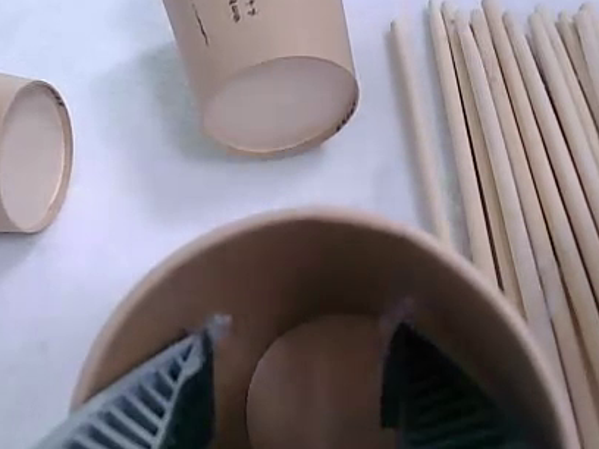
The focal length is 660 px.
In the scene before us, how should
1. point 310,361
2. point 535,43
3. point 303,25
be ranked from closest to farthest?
point 310,361 < point 303,25 < point 535,43

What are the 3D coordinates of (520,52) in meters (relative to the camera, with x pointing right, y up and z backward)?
(0.080, 0.062, -0.247)

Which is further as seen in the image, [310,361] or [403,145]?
[403,145]

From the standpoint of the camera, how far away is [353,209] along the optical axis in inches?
8.97

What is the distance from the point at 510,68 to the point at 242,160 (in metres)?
0.101

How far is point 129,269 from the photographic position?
0.225 m

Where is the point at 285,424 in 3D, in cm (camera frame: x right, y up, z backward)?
(-0.3, -4.9, -16.2)

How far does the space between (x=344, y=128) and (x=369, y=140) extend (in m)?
0.011

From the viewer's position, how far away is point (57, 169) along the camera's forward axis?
0.245m

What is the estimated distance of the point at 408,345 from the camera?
122 millimetres

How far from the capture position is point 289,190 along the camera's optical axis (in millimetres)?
233

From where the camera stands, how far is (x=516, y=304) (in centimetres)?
19.6

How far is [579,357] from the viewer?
0.607ft

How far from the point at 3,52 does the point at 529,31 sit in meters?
0.230

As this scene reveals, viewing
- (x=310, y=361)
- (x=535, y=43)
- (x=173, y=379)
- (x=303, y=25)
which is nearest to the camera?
(x=173, y=379)

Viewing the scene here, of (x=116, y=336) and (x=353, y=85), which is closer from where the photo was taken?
(x=116, y=336)

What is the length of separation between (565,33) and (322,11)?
97 mm

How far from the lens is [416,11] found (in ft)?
0.898

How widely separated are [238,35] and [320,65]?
0.088 feet

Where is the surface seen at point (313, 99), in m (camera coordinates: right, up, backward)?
(0.005, 0.041, -0.218)

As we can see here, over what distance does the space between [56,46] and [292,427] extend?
22.1 cm

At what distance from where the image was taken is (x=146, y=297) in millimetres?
120
